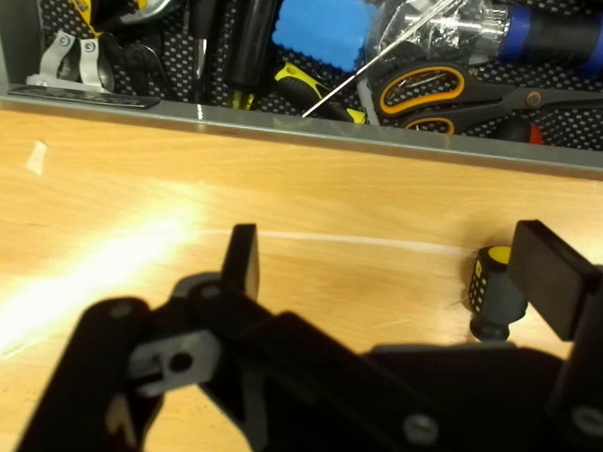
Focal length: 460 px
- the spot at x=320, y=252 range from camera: 33.3 centimeters
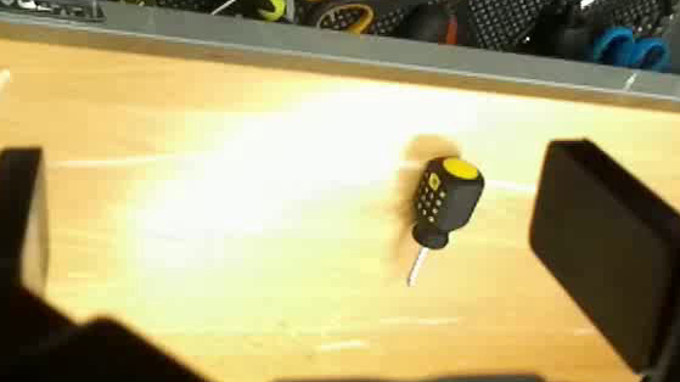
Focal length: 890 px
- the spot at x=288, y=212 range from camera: 57.5 centimeters
